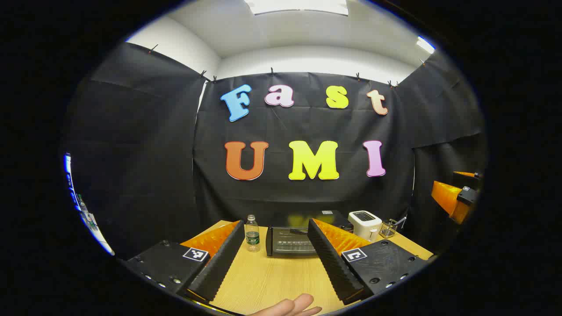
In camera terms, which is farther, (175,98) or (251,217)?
(175,98)

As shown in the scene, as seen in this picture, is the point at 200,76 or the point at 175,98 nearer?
the point at 175,98

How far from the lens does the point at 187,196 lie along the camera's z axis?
0.78 metres

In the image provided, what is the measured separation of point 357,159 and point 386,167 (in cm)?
25.8

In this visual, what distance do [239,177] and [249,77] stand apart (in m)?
0.93

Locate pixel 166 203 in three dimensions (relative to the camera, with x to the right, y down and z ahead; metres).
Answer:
(-0.693, 0.298, 0.613)

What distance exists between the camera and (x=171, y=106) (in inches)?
25.70

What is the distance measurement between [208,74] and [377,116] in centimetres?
164.6

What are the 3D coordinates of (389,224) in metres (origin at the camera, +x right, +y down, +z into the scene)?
(0.581, 0.376, 0.491)

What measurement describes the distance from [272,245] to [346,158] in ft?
2.50

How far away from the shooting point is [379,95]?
2.875ft

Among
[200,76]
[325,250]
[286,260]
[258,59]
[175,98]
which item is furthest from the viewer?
[258,59]

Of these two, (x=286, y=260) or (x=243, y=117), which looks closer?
(x=286, y=260)

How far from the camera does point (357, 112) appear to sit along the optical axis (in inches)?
36.42

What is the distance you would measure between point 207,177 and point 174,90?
76.6 centimetres

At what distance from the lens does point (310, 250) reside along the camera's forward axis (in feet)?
1.41

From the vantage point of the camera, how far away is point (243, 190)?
2.900 feet

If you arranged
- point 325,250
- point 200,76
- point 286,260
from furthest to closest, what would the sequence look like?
point 200,76, point 286,260, point 325,250

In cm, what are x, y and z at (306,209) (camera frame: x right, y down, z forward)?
(17.7, 35.6, 84.5)

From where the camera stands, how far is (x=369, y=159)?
83.4 centimetres

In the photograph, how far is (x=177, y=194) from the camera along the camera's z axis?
0.71m

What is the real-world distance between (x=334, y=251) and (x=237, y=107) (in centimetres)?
108.1

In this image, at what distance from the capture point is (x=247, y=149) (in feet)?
3.03
